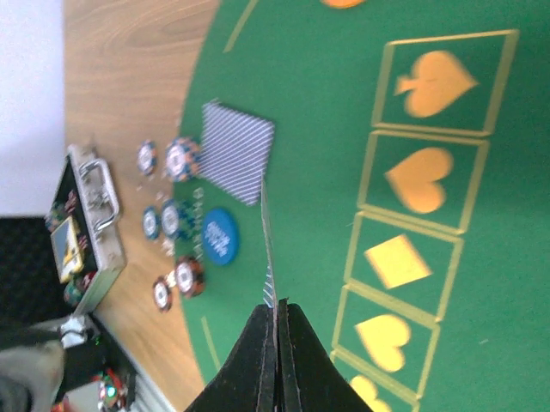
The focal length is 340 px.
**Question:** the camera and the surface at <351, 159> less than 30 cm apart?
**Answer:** Yes

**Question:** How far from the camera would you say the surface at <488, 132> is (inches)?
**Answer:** 5.7 in

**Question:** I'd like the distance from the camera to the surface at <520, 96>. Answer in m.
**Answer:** 0.135 m

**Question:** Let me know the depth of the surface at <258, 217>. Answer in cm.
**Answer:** 25.3 cm

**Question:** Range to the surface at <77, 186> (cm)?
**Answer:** 50.7 cm

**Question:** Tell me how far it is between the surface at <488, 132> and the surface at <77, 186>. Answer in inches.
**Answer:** 21.1 in

